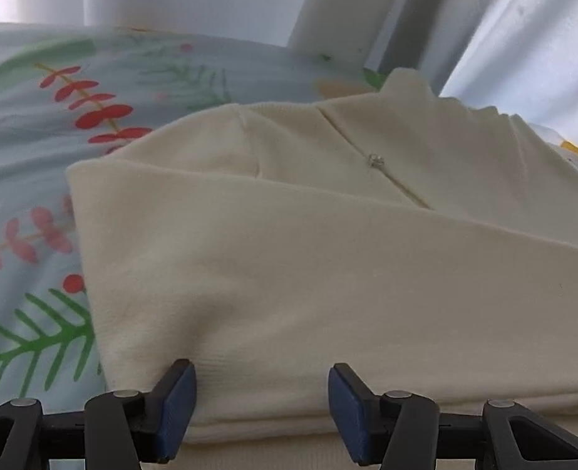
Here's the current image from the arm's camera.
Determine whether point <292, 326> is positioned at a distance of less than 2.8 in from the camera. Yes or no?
No
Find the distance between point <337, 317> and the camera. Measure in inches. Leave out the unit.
7.2
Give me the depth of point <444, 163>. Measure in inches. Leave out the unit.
11.1
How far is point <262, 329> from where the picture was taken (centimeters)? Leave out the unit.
16.9
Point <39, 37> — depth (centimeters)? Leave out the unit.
27.9
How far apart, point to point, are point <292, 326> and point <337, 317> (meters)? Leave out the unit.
0.020
